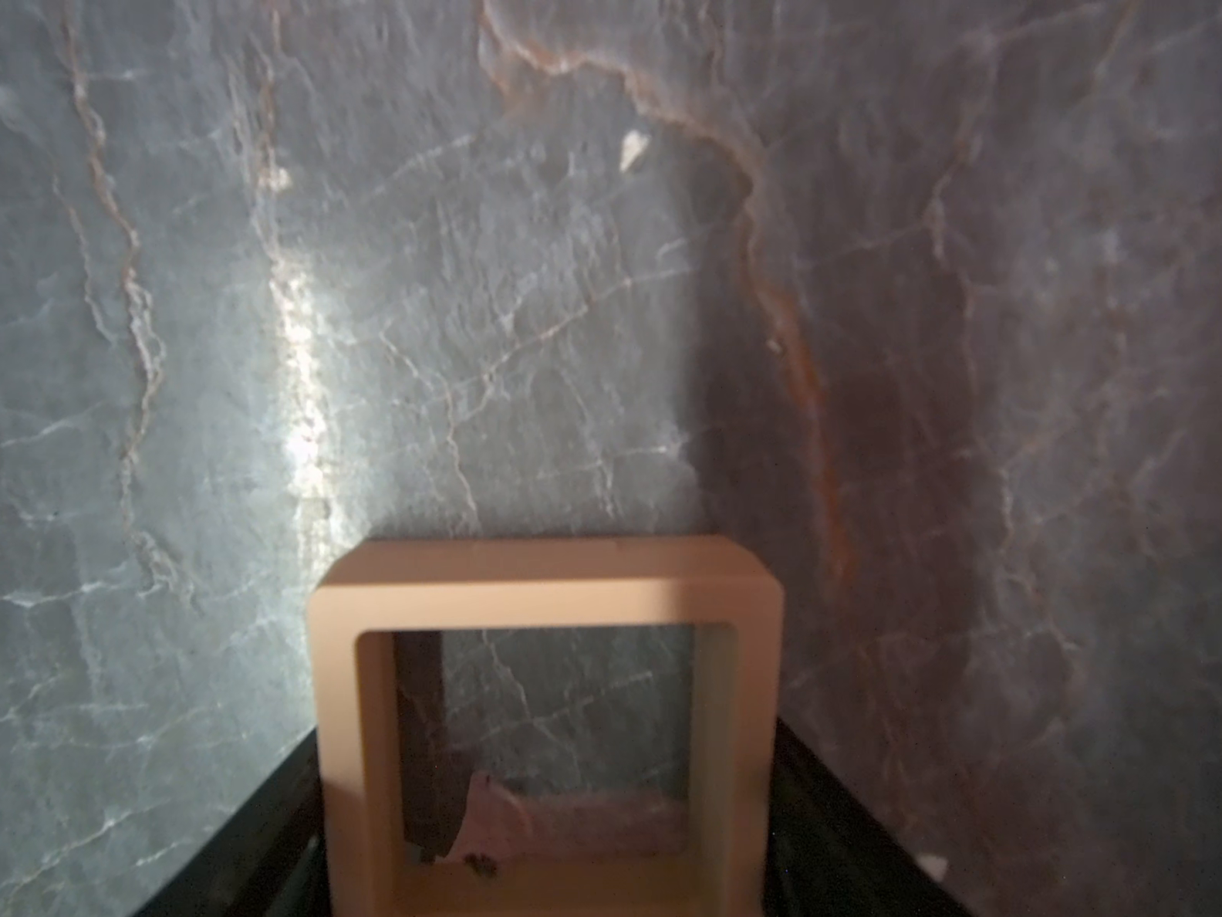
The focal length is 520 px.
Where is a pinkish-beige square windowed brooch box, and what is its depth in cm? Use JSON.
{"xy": [396, 587], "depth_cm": 7.4}
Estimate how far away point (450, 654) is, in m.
0.10
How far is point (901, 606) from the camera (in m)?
0.10
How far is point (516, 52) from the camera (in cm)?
8.3
